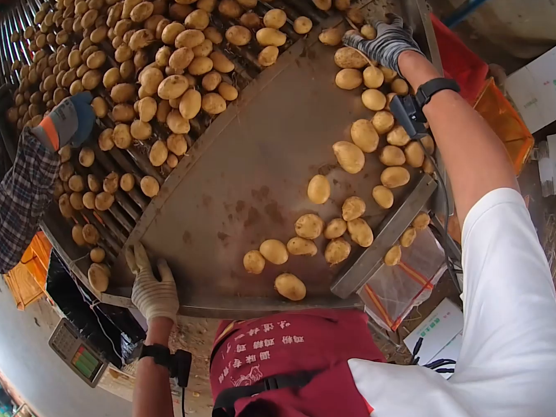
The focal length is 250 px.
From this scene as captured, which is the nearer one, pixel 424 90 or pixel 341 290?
pixel 424 90

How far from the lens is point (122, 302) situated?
430 millimetres

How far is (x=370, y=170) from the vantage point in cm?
44.6

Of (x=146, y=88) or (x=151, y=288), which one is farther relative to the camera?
(x=151, y=288)

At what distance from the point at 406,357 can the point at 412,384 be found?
157.5 cm

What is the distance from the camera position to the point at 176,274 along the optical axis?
476 millimetres

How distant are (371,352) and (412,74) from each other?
423 mm

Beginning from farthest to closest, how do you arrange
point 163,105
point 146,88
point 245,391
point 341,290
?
point 341,290 > point 163,105 > point 146,88 > point 245,391

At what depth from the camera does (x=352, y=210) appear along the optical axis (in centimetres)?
42.5

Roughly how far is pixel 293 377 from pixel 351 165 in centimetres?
33.5

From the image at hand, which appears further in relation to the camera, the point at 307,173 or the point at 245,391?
the point at 307,173

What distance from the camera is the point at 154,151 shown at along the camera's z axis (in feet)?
1.283

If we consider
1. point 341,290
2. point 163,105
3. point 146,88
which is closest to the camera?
point 146,88

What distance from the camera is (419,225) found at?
0.438 meters

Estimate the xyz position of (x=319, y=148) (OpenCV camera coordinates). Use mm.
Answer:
(73, -108, 443)

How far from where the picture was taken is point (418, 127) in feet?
0.976

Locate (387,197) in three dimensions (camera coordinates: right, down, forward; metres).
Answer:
(0.195, -0.020, 0.424)

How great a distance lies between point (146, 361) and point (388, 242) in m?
0.469

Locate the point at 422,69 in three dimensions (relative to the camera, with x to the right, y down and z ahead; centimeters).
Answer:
(19.2, -19.3, 26.6)

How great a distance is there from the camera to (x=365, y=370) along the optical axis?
0.651 feet

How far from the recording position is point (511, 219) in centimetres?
14.5

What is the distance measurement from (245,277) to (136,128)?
1.149 feet

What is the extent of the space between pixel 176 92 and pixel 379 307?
0.742 metres
